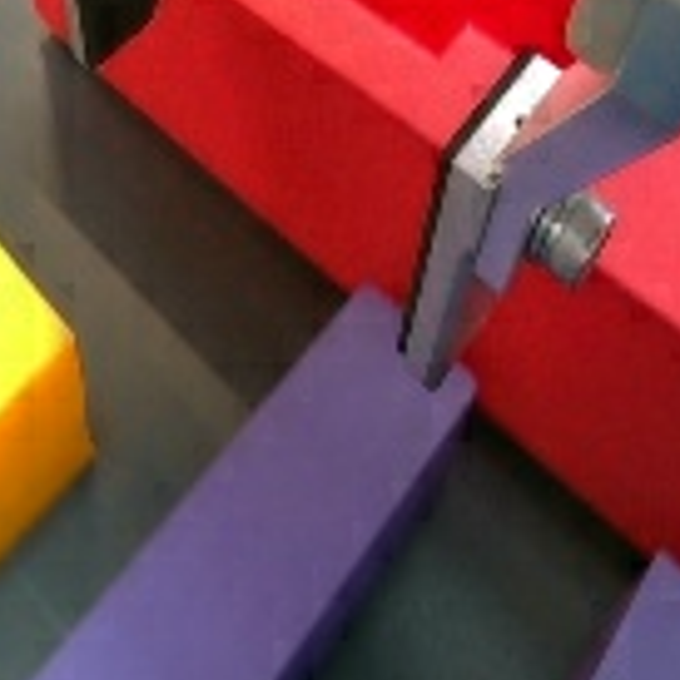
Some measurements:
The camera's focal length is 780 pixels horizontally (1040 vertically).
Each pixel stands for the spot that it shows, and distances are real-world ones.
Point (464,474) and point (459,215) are 92mm apart.
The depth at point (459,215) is 109mm.
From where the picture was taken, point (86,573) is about 169mm away.
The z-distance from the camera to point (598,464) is 179mm.
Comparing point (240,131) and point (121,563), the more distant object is point (240,131).
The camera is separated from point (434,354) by 129mm.
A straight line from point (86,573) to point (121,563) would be 8mm long.
